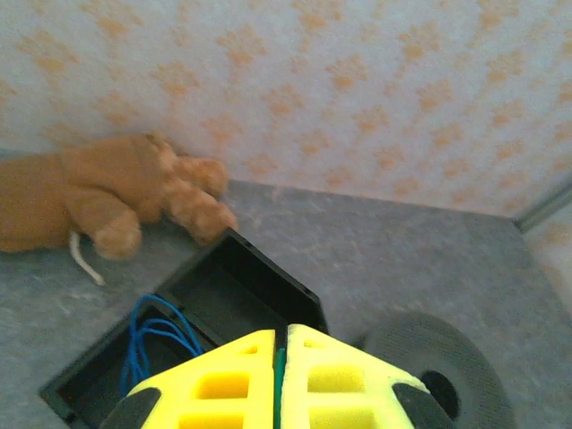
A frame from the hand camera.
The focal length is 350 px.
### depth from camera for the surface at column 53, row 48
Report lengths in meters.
approximately 0.396 meters

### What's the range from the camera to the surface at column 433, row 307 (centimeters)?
approximately 55.9 centimeters

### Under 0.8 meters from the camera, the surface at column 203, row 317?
yep

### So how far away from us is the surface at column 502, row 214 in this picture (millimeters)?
approximately 782 millimeters

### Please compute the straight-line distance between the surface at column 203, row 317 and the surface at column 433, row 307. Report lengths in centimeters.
approximately 36.4 centimeters

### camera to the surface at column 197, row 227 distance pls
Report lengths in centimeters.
approximately 45.3 centimeters

